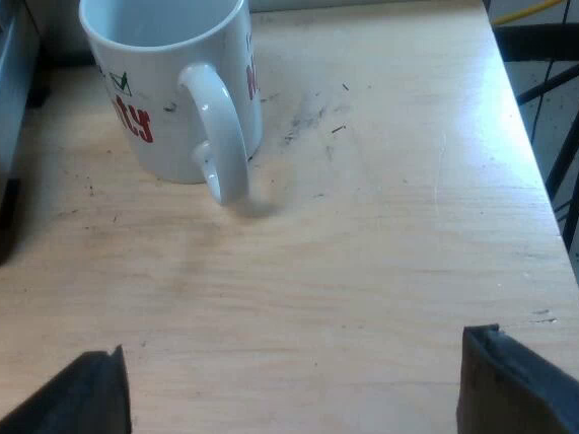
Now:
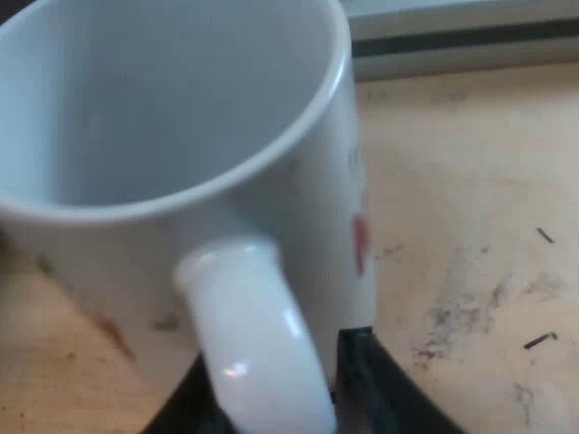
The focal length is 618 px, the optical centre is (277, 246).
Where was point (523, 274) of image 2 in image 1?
[334, 103]
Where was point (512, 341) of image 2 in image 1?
[326, 130]
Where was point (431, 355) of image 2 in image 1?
[290, 138]
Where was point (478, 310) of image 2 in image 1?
[312, 119]
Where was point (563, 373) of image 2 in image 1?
[347, 141]
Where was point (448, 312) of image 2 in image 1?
[299, 121]
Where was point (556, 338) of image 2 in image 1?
[345, 127]
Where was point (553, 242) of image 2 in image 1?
[348, 89]
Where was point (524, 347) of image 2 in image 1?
[331, 132]
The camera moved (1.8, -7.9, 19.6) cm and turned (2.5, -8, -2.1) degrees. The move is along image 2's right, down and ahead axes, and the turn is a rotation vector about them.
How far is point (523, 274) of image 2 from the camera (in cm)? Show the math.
In image 1: (334, 103)
Lens distortion: small
Without the rotation = (334, 103) rotated by (-2.5, 8, 2.1) degrees = (427, 132)
Parallax in y = 132 − 274 = -142 px
Pixels from centre = 132 − 246 = -114 px
Depth = (focal length × move down − pixels from centre × move ahead) ÷ parallax = (618 × (-7.9) − (-114) × 19.6) ÷ (-142) = (-4882.2 − (-2234.4)) ÷ (-142) = -2647.8 ÷ (-142) = 18.6 cm
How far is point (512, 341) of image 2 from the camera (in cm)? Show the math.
In image 1: (326, 130)
Lens distortion: small
Without the rotation = (326, 130) rotated by (-2.5, 8, 2.1) degrees = (418, 159)
Parallax in y = 159 − 341 = -182 px
Pixels from centre = 159 − 246 = -87 px
Depth = (focal length × move down − pixels from centre × move ahead) ÷ parallax = (618 × (-7.9) − (-87) × 19.6) ÷ (-182) = (-4882.2 − (-1705.2)) ÷ (-182) = -3177 ÷ (-182) = 17.5 cm
